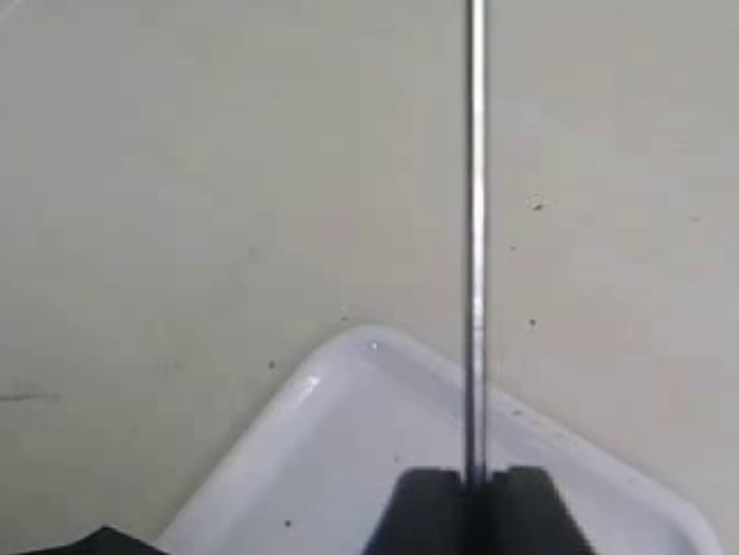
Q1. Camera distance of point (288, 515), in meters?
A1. 0.401 meters

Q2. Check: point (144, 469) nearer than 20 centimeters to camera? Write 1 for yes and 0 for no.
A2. 0

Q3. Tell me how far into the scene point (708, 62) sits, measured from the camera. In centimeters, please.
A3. 42.2 centimeters

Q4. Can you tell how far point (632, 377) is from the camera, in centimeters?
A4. 35.5 centimeters

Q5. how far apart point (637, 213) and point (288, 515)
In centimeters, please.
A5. 16.3 centimeters

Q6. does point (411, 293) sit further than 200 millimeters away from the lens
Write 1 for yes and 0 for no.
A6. 1

